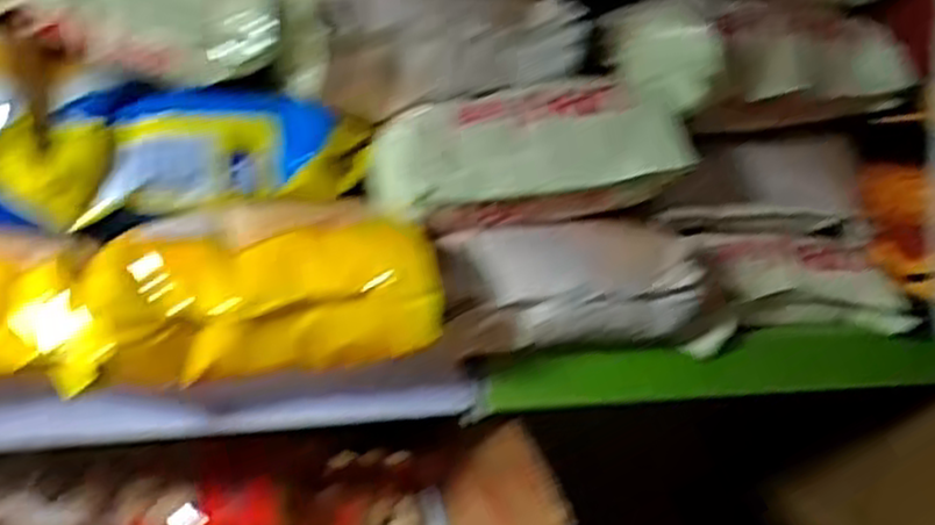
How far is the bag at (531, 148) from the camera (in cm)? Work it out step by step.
Opposite edges: (367, 171), (684, 127)
Actual size ≈ 18.3 cm
Apparent size = √((684 − 367)² + (171 − 127)²) = 320 px
Focal length ≈ 910 px
Distance = focal length × actual size / apparent size = 910 × 18.3 / 320 = 52.0 cm
